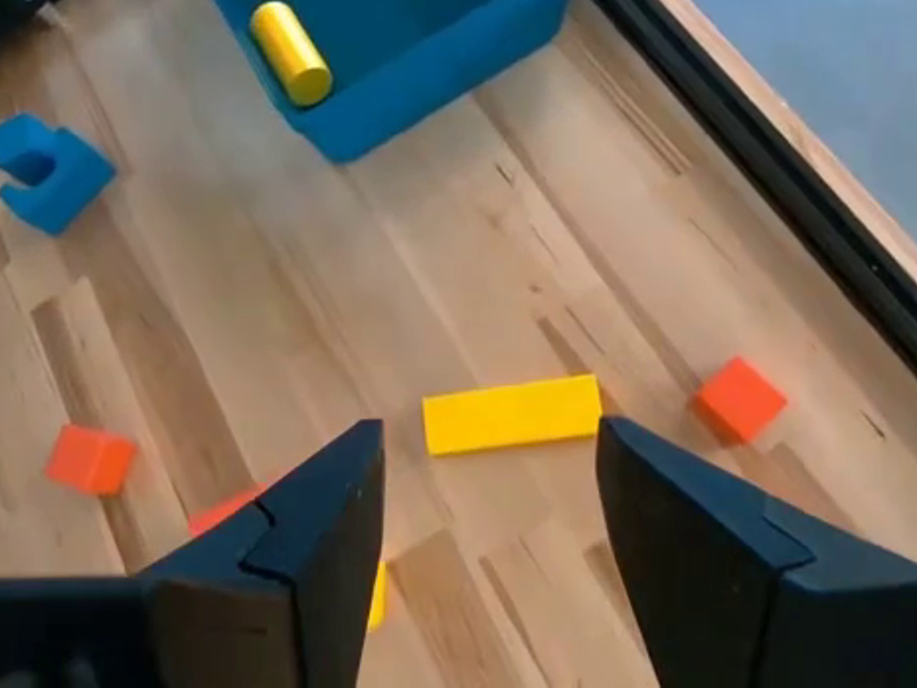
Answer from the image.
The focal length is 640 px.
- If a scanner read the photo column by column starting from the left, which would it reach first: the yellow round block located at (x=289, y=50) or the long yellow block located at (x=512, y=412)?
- The yellow round block.
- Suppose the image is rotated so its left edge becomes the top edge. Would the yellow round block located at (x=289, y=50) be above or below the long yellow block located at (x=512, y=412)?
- Above.
